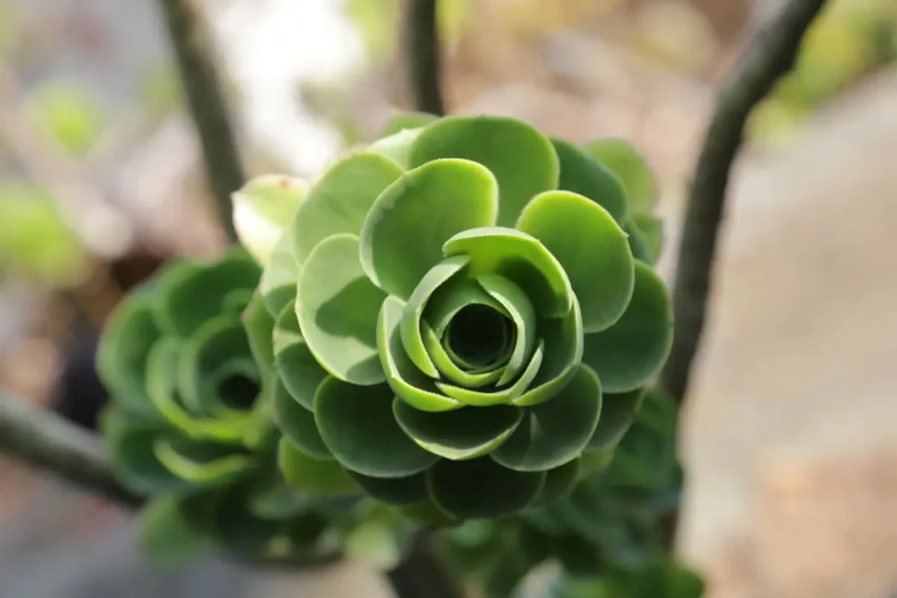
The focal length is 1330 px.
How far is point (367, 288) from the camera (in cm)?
35.4
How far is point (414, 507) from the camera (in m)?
0.359
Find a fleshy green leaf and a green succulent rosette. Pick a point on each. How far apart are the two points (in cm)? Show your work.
Fleshy green leaf: pixel (341, 311), depth ≈ 34.9 cm
Green succulent rosette: pixel (457, 312), depth ≈ 34.3 cm
Offset across the image ≈ 3.1 cm
Depth offset = 34.9 - 34.3 = 0.6 cm
Straight-line distance = √(offset across the image² + depth offset²) = √(3.1² + 0.6²) = 3.2 cm
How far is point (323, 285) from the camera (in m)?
0.345
